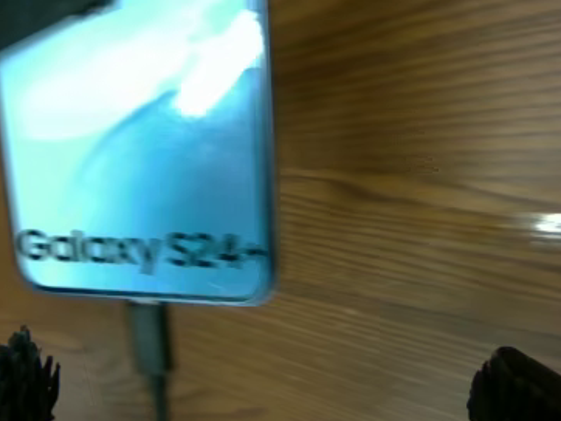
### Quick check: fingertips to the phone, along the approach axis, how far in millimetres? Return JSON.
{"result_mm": 45}

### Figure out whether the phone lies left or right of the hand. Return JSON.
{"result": "left"}

